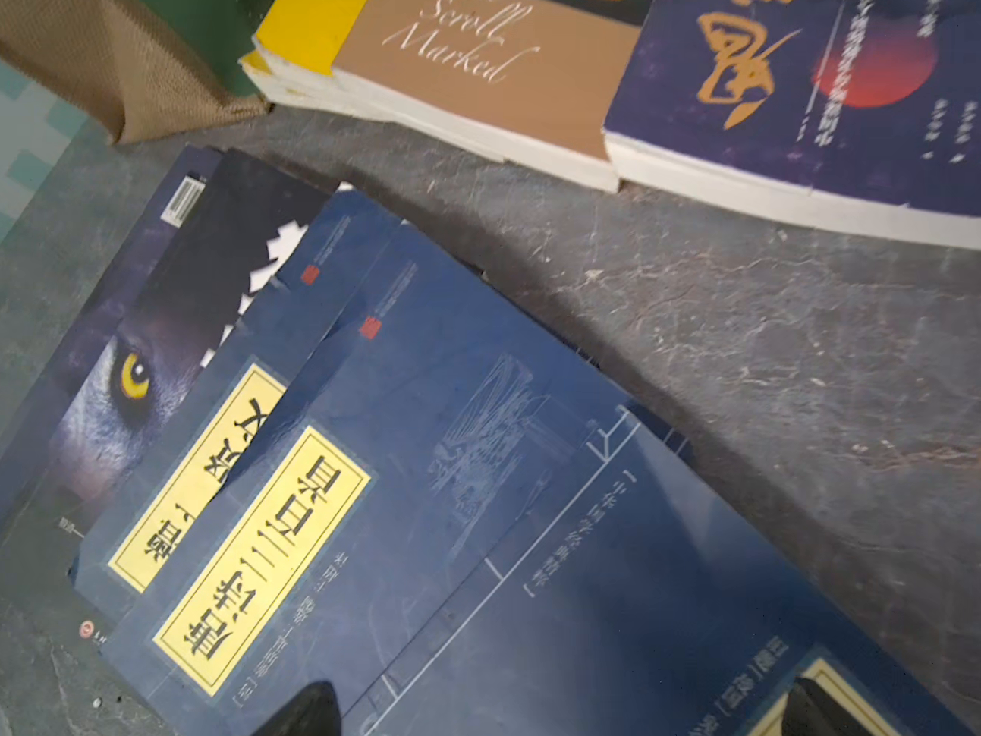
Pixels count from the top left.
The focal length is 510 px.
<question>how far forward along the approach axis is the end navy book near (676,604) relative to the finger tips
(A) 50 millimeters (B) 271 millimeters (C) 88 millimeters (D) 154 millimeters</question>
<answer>A</answer>
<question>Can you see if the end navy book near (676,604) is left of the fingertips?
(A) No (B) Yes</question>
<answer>A</answer>
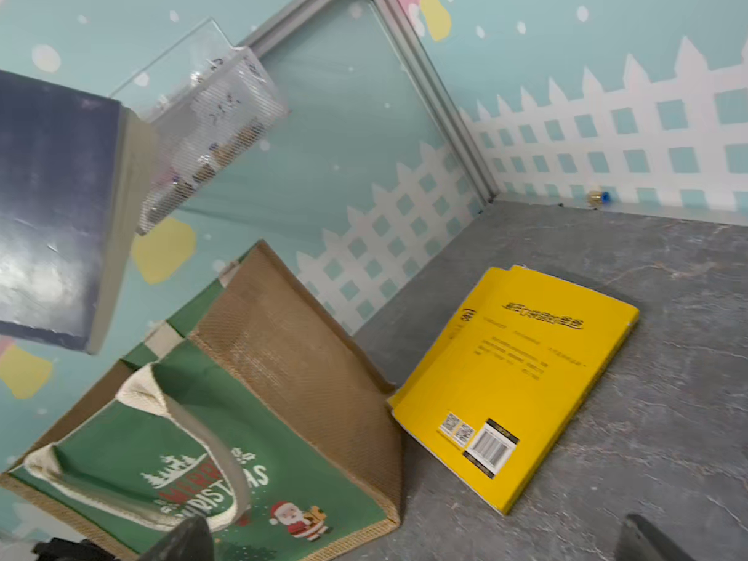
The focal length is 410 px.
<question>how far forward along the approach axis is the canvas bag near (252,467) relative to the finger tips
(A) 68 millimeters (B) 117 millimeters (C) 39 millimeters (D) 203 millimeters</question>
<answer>D</answer>
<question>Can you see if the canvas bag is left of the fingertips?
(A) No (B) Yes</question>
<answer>B</answer>
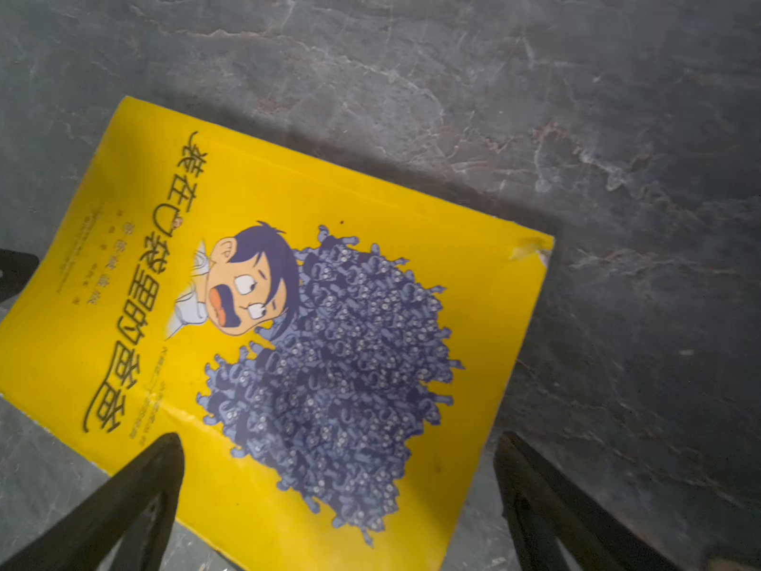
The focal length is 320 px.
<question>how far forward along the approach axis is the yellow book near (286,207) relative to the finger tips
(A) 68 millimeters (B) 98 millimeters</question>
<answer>A</answer>
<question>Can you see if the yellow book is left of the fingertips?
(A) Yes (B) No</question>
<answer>A</answer>
